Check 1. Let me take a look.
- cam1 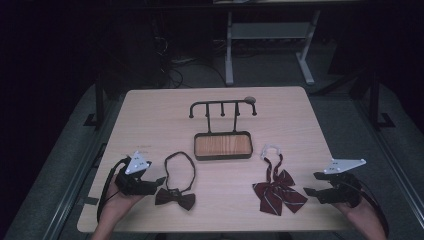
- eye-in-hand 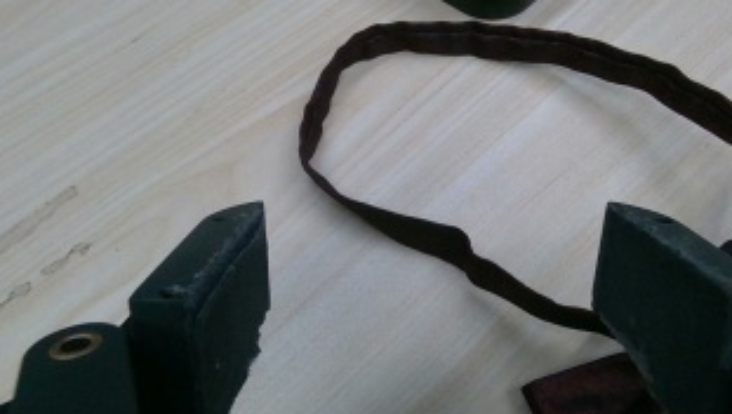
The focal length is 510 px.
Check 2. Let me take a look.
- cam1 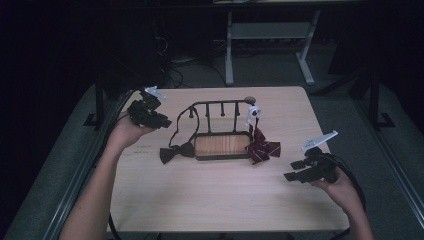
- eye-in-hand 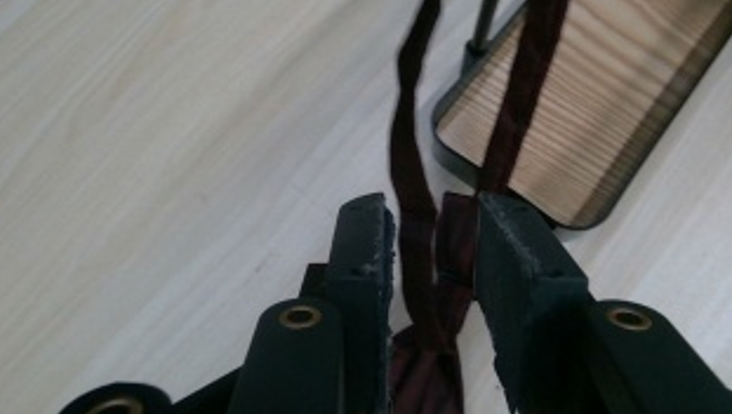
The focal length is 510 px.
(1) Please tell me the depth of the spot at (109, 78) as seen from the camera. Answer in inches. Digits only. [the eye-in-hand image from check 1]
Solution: 8.9
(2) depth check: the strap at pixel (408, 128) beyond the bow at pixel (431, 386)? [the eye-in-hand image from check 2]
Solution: yes
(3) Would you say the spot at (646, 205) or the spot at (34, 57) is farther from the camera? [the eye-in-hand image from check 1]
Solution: spot at (34, 57)
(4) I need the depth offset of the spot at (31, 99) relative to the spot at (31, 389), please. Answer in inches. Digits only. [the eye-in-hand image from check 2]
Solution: 1.9
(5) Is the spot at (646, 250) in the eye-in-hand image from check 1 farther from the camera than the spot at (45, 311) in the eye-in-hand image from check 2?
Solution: no
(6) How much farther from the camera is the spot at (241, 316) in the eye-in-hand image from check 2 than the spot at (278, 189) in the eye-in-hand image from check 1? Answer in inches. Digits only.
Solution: 3.2
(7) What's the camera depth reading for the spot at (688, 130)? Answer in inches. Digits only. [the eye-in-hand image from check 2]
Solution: 10.7
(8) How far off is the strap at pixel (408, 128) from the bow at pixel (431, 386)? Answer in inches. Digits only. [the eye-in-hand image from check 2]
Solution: 5.4
